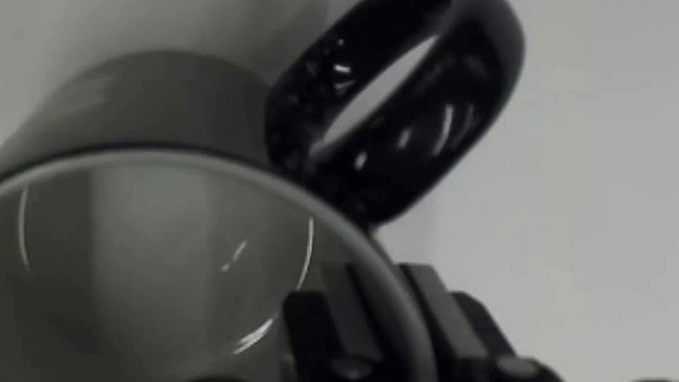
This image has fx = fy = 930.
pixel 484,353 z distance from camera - 14.2 centimetres
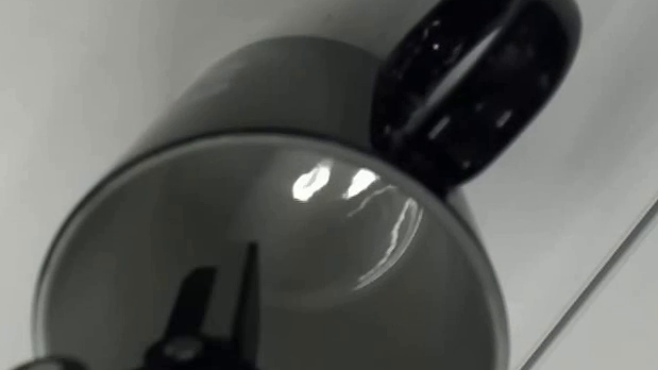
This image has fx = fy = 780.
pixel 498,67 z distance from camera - 14.3 centimetres
